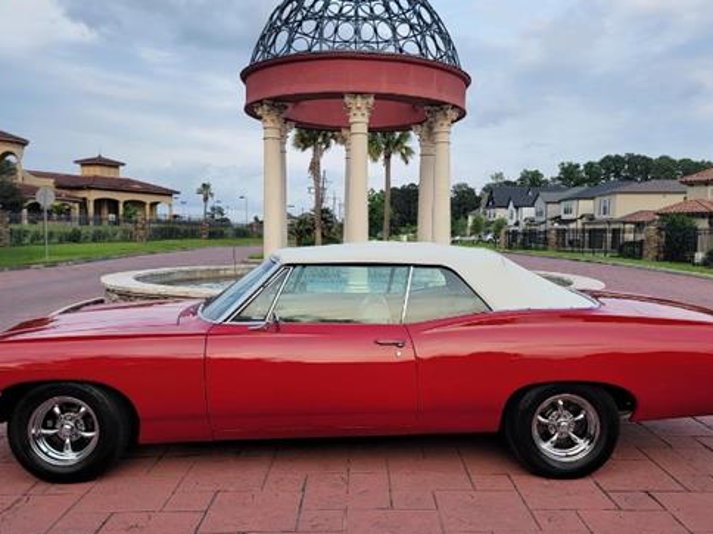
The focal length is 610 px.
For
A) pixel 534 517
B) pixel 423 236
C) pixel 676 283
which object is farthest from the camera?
pixel 676 283

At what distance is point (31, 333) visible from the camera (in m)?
3.76

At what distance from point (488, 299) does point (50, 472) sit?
2.78 m

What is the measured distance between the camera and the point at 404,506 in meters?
3.25

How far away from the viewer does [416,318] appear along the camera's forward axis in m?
3.70

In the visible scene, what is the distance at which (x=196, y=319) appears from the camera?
385 cm

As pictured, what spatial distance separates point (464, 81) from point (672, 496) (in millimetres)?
11412

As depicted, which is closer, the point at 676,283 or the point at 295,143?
the point at 676,283

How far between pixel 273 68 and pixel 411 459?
33.6 ft

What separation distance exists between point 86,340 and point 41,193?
76.3 ft

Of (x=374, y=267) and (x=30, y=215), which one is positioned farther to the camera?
(x=30, y=215)

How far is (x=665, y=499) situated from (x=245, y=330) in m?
2.54

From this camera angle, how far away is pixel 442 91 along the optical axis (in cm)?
1275

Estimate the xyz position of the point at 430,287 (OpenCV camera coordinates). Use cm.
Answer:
(47, 13, 381)

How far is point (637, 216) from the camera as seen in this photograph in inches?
1788

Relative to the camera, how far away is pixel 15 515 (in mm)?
3218

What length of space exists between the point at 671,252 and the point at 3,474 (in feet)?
107

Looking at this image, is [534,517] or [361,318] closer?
[534,517]

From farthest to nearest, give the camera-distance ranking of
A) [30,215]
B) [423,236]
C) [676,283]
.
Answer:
[30,215] → [676,283] → [423,236]

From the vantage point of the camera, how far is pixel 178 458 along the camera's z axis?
3.94 meters

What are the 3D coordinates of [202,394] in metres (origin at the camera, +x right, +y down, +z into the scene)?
(-0.87, 0.72, 3.45)

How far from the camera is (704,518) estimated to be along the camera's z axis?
10.3ft

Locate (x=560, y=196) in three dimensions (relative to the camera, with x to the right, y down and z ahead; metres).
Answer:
(23.18, -8.03, 69.03)
